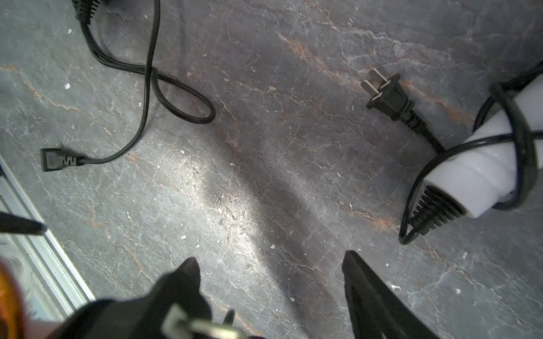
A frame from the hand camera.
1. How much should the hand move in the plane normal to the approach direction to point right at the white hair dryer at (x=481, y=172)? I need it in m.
Right 0.126 meters, up 0.033 meters.
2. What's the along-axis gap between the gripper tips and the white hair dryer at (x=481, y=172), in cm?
3.7 centimeters.
